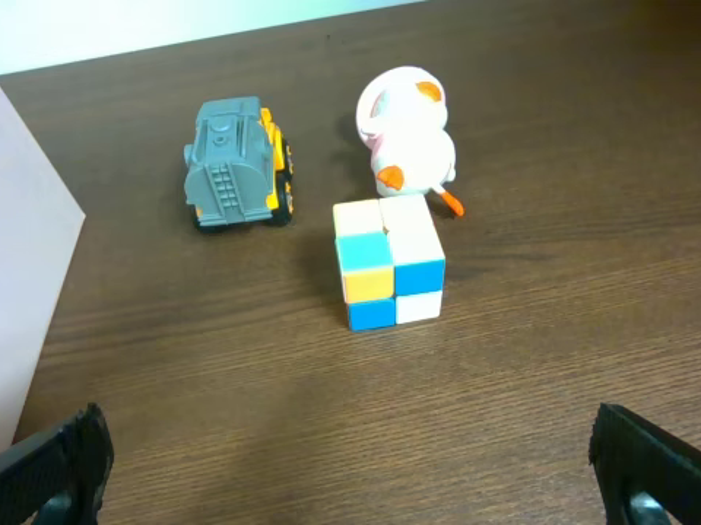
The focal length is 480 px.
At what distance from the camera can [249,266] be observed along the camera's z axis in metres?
0.301

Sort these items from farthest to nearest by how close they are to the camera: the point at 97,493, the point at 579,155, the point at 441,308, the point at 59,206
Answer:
the point at 579,155
the point at 59,206
the point at 441,308
the point at 97,493

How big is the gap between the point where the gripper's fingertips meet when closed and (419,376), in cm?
15.5

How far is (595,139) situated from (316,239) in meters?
0.233

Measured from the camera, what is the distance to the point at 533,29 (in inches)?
19.92

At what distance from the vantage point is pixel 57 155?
1.318 feet

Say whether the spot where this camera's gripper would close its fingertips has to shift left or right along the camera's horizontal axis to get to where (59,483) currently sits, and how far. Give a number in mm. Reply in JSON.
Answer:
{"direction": "left", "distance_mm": 47}

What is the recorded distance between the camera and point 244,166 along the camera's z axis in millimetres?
268

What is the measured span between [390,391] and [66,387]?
0.173 metres

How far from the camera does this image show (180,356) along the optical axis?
259mm

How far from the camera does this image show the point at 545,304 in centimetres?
26.8

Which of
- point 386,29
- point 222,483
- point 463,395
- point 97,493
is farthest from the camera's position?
point 386,29

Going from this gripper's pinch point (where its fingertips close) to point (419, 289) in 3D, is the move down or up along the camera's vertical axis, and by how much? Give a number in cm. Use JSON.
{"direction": "up", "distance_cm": 2.1}

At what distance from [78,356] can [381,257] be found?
0.592 feet

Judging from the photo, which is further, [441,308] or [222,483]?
[441,308]

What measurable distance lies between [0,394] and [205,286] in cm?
11.6

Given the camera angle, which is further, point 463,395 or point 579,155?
point 579,155

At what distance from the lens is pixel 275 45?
1.713 feet

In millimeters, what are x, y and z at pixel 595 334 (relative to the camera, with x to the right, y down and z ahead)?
(130, 38, 254)

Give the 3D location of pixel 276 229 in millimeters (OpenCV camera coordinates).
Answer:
(-50, -22, 322)

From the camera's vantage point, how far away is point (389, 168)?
0.298 meters

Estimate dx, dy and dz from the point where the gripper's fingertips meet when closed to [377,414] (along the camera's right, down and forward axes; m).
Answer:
(0.016, 0.040, 0.136)

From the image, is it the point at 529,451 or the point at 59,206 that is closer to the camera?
the point at 529,451

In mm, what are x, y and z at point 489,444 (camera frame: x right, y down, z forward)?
(64, 83, 218)

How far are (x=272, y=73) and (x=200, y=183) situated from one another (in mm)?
249

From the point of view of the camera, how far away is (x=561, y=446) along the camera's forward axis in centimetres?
21.6

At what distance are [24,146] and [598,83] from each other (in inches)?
17.68
